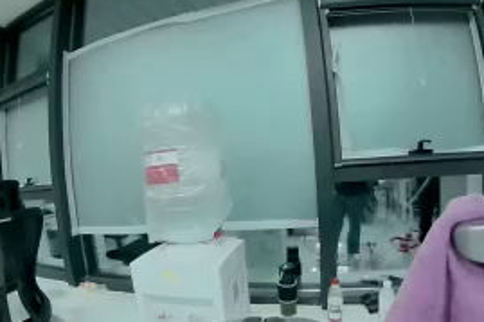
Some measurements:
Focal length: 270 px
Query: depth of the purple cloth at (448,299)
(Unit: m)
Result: The depth is 0.162m.
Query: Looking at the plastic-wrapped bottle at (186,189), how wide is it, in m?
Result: roughly 0.232m
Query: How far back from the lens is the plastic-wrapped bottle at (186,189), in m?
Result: Around 0.764m.
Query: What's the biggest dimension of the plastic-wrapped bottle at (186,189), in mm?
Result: 406mm end to end.
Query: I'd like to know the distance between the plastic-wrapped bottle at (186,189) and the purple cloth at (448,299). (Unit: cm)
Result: My estimate is 69.5cm.
